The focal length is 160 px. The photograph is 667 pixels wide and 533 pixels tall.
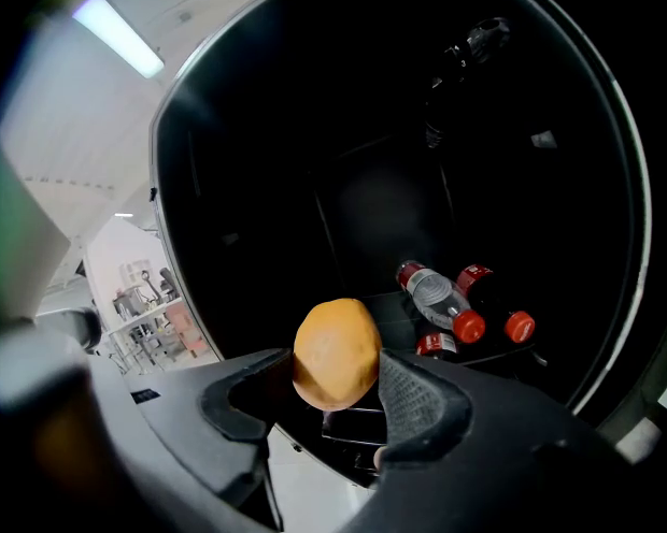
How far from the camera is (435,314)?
19.9 cm

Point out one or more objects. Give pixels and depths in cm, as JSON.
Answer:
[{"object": "bottles", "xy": [449, 311], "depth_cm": 17.6}, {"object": "dark fridge", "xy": [341, 186], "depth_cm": 35.3}]

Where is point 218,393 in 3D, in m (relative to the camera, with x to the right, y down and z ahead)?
(-0.042, 0.047, 0.043)

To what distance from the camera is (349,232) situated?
385 millimetres

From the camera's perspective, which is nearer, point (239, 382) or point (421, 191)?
point (239, 382)

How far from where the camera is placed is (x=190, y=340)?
5.854 ft

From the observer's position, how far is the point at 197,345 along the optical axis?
1.830 m

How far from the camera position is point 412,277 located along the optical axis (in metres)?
0.274

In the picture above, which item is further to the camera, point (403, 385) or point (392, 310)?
point (392, 310)

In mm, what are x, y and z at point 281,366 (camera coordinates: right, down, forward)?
(-30, 58, 83)

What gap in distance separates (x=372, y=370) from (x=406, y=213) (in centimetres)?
32.2

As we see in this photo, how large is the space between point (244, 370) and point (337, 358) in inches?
2.14

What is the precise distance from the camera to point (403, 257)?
35.6 cm

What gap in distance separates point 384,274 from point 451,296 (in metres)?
0.195

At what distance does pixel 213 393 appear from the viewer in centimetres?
4.2

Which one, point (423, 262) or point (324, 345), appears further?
point (423, 262)

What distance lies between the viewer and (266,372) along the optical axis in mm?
69

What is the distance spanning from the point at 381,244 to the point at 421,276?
0.448ft
